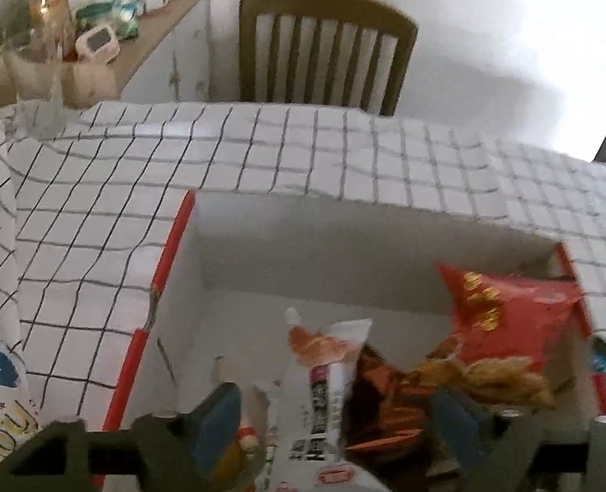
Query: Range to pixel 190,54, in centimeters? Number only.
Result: 93.0
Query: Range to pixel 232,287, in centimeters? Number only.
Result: 36.1
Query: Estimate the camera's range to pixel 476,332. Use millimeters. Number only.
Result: 234
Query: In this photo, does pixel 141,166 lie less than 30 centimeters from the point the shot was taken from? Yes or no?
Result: No
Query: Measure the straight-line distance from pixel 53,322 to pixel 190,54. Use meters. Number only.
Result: 0.783
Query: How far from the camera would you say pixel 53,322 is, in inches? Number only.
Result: 13.1
